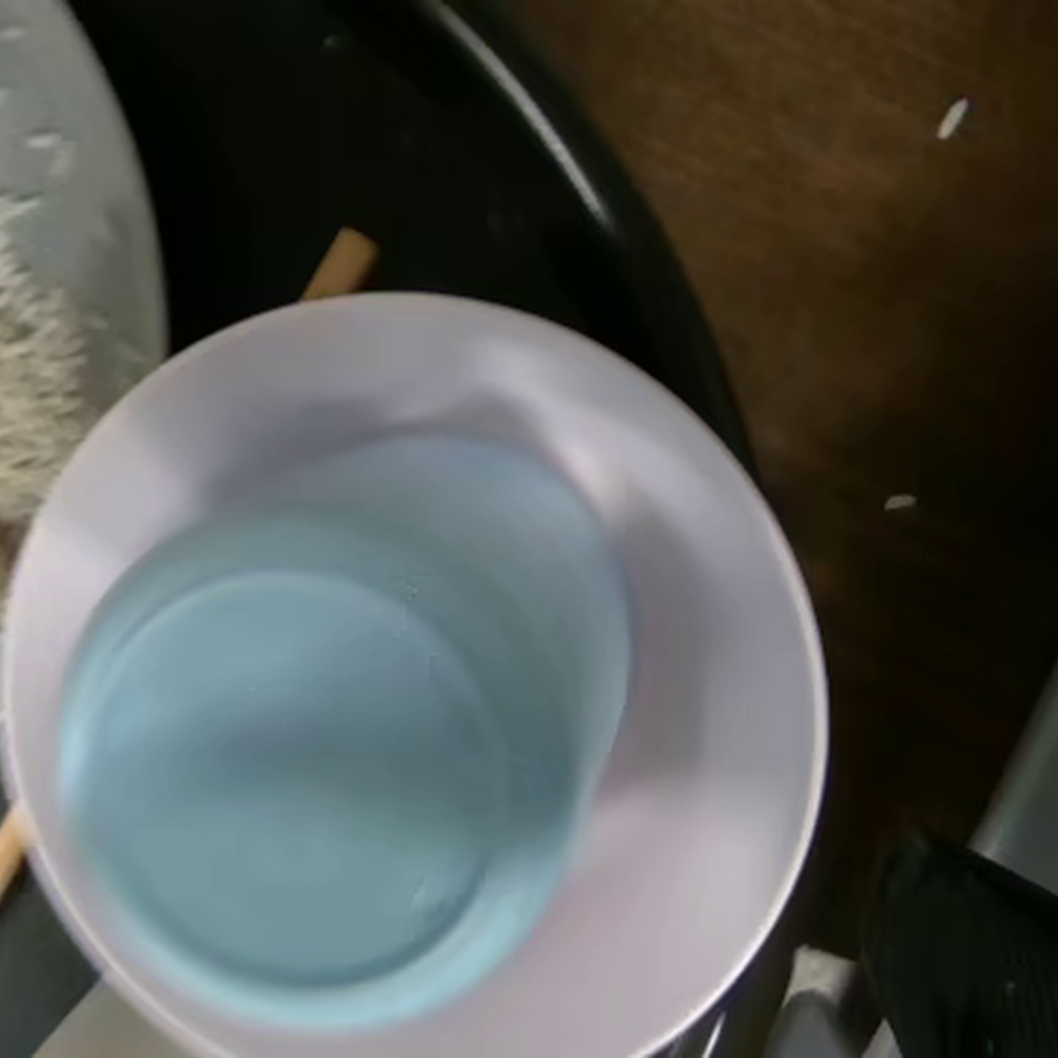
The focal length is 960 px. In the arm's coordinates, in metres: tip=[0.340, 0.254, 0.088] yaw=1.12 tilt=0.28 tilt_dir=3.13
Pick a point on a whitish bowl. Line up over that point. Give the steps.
Whitish bowl: pixel (750, 692)
Going straight down, the gripper lands at: (430, 862)
Offset right in the picture: about 0.038 m
Offset up in the picture: about 0.006 m
Picture right, in the arm's axes = (cos(yaw), sin(yaw)) = (cos(1.12), sin(1.12)) = (0.436, 0.900)
Picture up, in the arm's axes = (-sin(yaw), cos(yaw)) = (-0.900, 0.436)
Move = offset right * picture right + offset up * picture up = 0.038 * (0.436, 0.900) + 0.006 * (-0.900, 0.436) = (0.011, 0.037) m
Target = tip + move = (0.340, 0.254) + (0.011, 0.037) = (0.351, 0.291) m
Distance to move = sqrt(0.011^2 + 0.037^2) = 0.039 m
Lined up to begin with (within 0.02 m)? 0.039 >= 0.02, so no
